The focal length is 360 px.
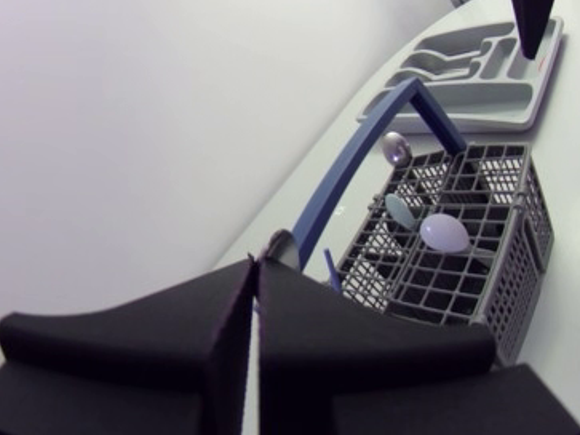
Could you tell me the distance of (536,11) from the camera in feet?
0.590

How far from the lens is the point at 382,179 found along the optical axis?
0.577m

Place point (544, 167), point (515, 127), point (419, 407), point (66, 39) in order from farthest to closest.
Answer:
point (66, 39)
point (515, 127)
point (544, 167)
point (419, 407)

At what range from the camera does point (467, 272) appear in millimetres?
220

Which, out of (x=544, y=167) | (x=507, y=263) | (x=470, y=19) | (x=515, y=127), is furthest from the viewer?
(x=470, y=19)

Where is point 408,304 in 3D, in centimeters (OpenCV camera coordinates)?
(8.7, 6.5, 25.2)

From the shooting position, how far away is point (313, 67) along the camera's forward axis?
871mm

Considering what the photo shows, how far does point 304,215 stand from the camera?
0.213m

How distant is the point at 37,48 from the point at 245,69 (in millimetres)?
478

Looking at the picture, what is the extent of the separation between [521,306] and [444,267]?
8.8 cm

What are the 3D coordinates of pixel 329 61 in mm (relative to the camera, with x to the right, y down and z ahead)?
(111, -410, 894)

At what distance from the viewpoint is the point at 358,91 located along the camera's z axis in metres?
0.920

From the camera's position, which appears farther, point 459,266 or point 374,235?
point 374,235

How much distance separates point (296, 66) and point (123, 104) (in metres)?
0.432

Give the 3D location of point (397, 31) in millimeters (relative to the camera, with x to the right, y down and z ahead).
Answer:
(350, -577, 1004)

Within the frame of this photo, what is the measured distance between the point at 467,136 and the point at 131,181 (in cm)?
62.8

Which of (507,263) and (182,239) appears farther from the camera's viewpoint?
(182,239)

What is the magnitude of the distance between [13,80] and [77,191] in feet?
0.900

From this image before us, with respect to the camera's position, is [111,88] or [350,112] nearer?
[111,88]

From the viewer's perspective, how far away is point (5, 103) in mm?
536

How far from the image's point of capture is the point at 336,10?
890mm

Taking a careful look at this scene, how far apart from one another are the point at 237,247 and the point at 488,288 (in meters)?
0.623

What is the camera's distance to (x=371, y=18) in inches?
37.51
